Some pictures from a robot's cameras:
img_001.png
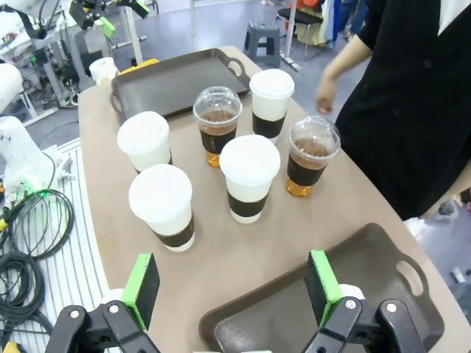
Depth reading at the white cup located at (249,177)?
14.5 inches, roughly.
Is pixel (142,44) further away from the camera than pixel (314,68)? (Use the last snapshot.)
Yes
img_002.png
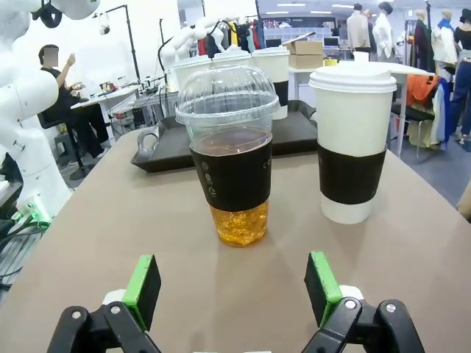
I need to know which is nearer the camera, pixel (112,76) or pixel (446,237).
It looks like pixel (446,237) is nearer.
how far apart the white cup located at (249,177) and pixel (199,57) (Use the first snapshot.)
26.0 inches
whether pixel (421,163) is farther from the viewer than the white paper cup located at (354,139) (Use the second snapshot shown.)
Yes
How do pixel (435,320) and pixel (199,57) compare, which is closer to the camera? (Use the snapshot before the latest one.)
The nearer one is pixel (435,320).
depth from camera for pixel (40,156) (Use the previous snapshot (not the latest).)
I'd estimate 27.0 inches.
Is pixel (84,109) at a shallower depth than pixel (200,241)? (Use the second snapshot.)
No
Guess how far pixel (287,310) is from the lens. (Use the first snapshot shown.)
Estimated at 16.0 inches.
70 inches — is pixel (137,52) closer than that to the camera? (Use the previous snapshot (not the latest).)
No
